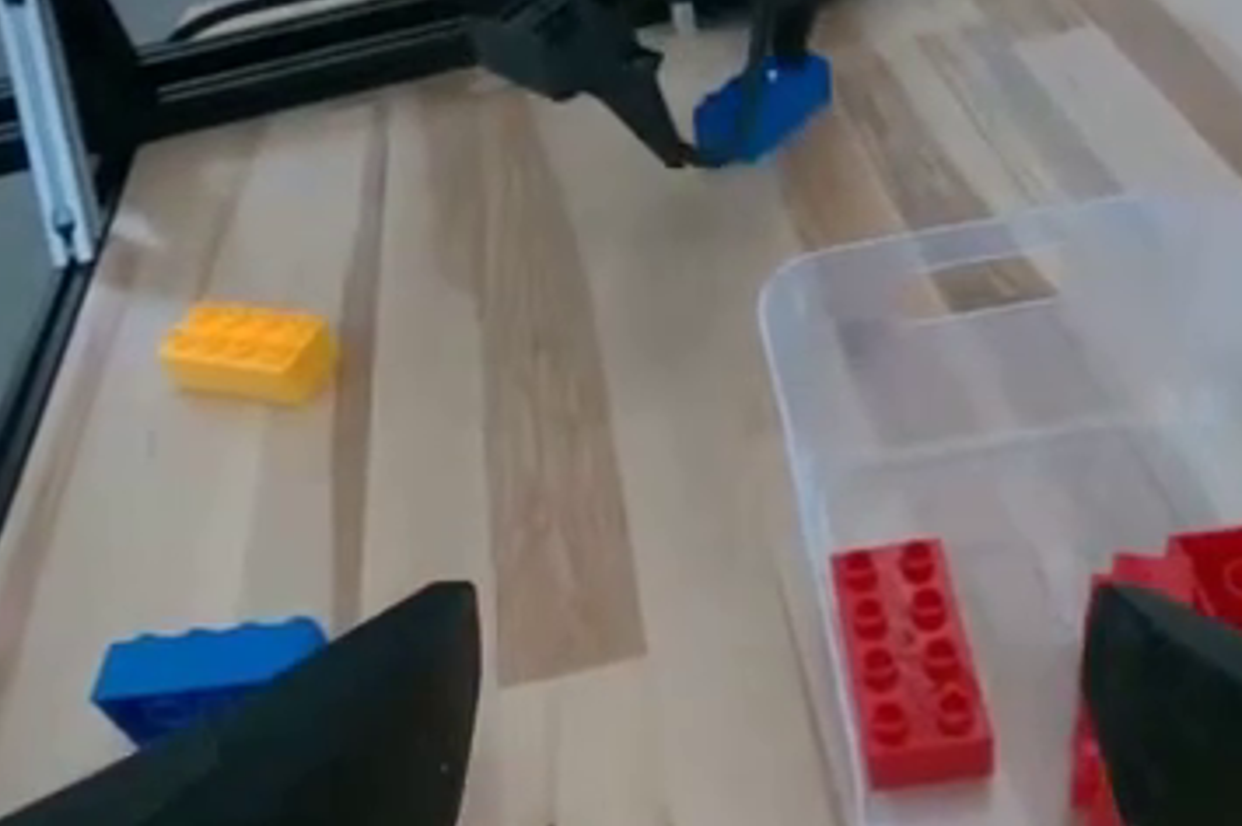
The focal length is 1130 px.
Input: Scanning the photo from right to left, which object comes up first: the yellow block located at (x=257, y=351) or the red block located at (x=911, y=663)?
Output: the red block
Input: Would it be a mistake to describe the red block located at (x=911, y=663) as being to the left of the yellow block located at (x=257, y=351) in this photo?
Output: yes
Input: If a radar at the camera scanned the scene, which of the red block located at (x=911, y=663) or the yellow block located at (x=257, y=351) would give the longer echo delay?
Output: the yellow block
